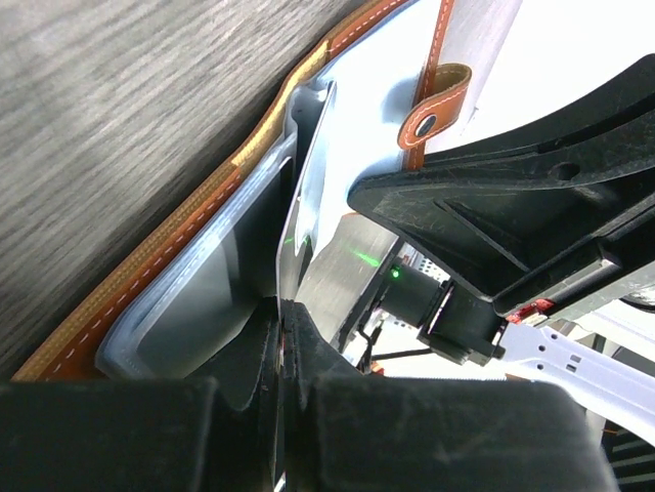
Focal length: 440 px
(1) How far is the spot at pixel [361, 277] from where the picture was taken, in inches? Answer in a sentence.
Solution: The spot at pixel [361, 277] has a depth from the camera of 16.3 inches.
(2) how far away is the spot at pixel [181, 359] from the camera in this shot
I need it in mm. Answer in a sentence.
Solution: From the viewpoint of this photo, the spot at pixel [181, 359] is 102 millimeters away.
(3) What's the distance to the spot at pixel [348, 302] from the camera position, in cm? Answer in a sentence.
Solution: The spot at pixel [348, 302] lies at roughly 42.4 centimeters from the camera.
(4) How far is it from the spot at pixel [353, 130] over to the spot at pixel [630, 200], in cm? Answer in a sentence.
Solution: The Euclidean distance from the spot at pixel [353, 130] to the spot at pixel [630, 200] measures 10.0 centimeters.
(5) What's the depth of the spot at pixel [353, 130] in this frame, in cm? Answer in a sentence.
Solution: The camera is separated from the spot at pixel [353, 130] by 14.8 centimeters.
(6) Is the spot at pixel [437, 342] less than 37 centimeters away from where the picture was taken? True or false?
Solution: False
